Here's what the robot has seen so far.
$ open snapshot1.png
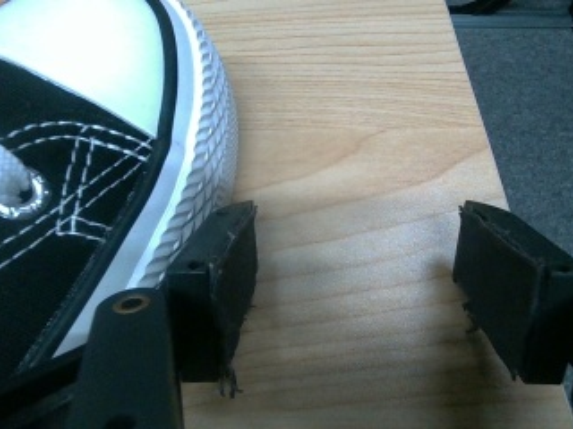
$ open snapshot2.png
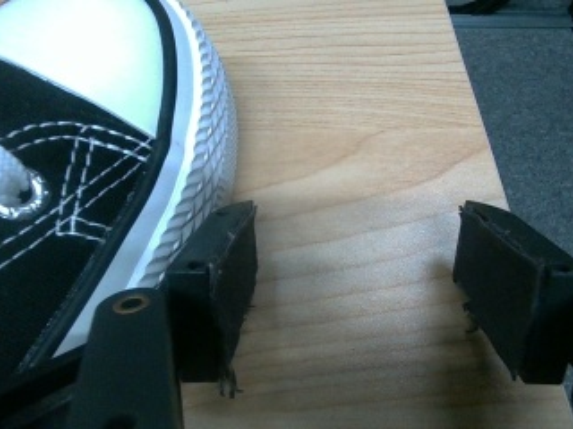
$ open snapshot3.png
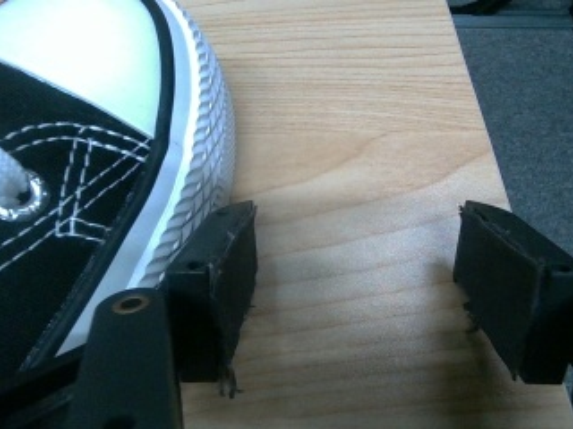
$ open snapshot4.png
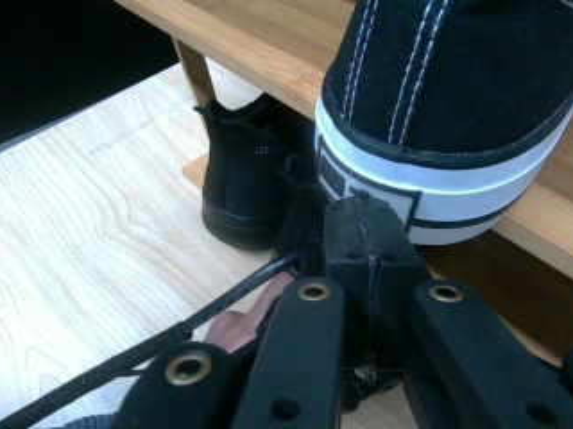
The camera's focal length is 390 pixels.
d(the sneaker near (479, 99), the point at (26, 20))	78 cm.
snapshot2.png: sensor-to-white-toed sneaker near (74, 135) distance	9 cm.
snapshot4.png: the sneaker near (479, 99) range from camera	10 cm.
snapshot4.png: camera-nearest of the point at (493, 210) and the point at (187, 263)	The point at (493, 210).
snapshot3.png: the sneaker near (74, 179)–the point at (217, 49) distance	10 cm.
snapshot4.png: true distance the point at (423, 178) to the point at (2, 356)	35 cm.
